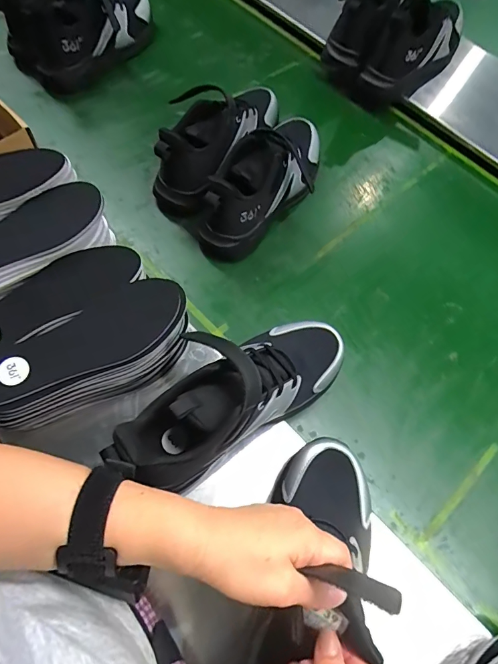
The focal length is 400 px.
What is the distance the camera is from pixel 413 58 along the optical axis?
0.642 m

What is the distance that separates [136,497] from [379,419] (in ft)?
1.080

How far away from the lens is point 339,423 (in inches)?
18.99

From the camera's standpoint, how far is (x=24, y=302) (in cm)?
40.8

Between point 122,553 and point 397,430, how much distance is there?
0.355 meters

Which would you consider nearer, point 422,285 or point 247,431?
point 247,431

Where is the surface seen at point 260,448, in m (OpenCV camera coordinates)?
(0.013, 0.141, 0.480)

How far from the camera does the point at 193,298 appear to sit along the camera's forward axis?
0.538m

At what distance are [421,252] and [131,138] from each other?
1.643 ft

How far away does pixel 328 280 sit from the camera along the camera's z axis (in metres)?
0.566

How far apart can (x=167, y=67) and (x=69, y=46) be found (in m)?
0.159

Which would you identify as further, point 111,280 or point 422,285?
point 422,285

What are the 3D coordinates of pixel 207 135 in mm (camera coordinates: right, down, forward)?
(-56, -267, 538)

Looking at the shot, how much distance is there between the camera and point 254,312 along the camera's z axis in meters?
0.535

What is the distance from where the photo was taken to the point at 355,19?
0.643 m

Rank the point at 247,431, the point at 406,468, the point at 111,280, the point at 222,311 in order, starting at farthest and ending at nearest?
1. the point at 222,311
2. the point at 406,468
3. the point at 111,280
4. the point at 247,431

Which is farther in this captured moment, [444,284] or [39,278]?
[444,284]

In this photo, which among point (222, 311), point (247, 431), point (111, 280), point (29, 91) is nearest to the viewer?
point (247, 431)

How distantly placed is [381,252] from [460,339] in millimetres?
166

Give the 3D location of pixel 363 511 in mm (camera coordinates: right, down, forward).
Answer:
(107, 168, 372)

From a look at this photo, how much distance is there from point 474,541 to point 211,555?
0.353 m

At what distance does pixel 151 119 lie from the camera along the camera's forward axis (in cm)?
69.3

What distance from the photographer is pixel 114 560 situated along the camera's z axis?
0.246m
